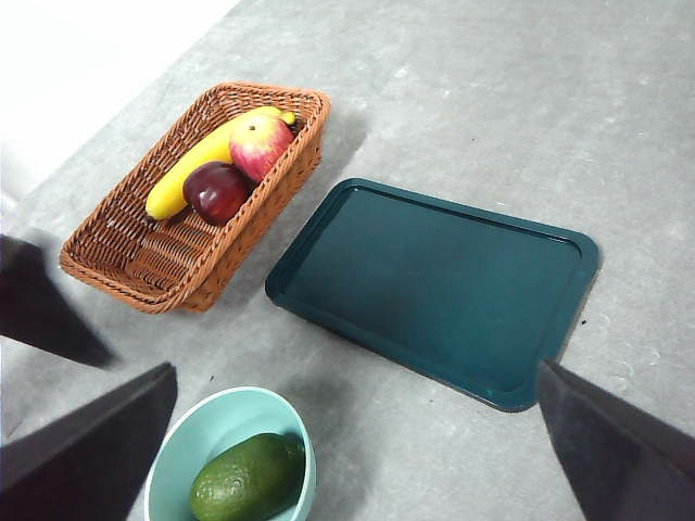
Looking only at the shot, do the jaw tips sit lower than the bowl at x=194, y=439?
no
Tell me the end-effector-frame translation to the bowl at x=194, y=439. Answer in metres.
0.119 metres left / 0.182 metres down / 0.185 metres forward
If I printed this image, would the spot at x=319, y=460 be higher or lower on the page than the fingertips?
lower
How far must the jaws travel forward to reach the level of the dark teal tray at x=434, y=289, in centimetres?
28.0 centimetres
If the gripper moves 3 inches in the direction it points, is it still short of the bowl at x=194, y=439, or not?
yes
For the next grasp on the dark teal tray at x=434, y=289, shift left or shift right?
right
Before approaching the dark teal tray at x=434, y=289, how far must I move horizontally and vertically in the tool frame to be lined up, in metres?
0.068 metres right / 0.105 metres down
